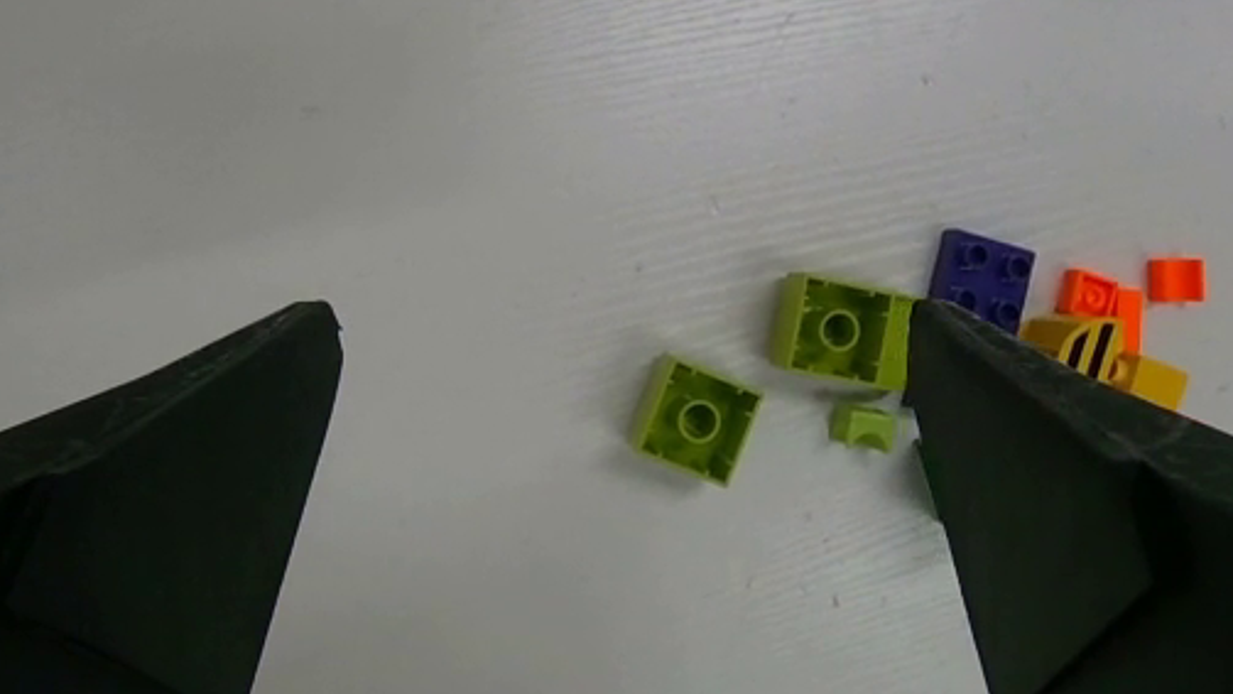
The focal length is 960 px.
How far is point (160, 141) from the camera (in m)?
0.29
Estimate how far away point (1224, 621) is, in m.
0.07
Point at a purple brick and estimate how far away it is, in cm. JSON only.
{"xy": [981, 273], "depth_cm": 32.8}
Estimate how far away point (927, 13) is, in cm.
33.9
